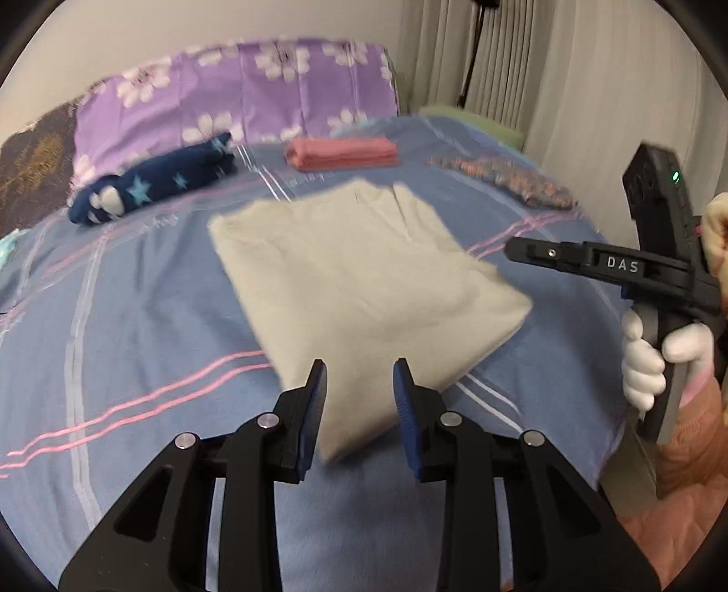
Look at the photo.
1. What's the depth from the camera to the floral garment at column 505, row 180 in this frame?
Maybe 422 mm.
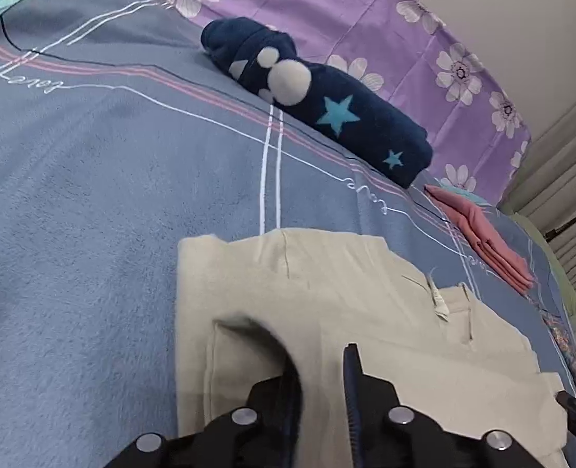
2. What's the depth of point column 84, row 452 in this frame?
Maybe 74 mm.
